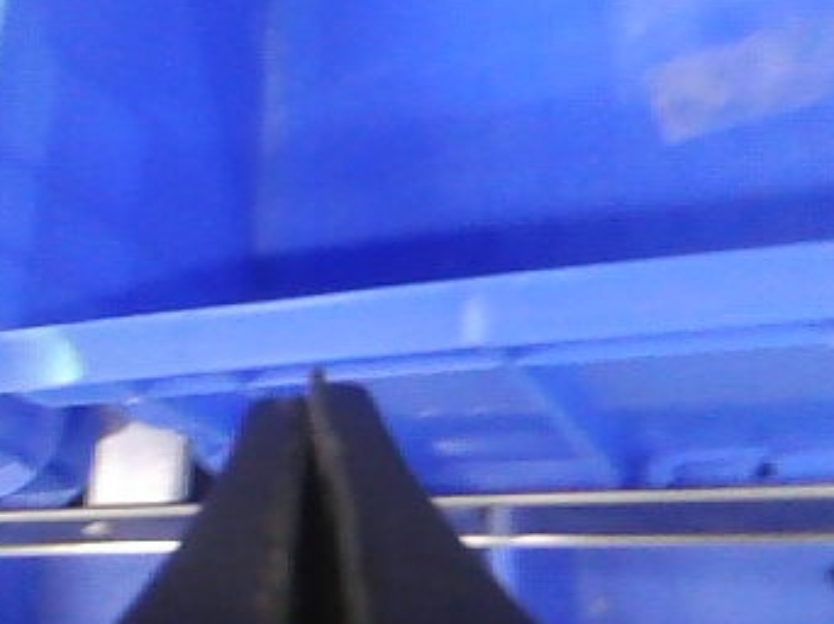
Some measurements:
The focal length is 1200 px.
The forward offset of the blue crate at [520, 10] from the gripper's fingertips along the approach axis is 35.5 cm.
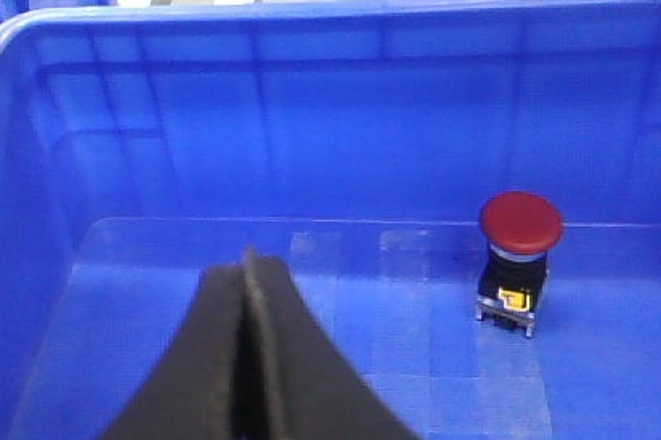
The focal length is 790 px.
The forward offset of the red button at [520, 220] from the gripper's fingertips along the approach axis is 25.6 cm.
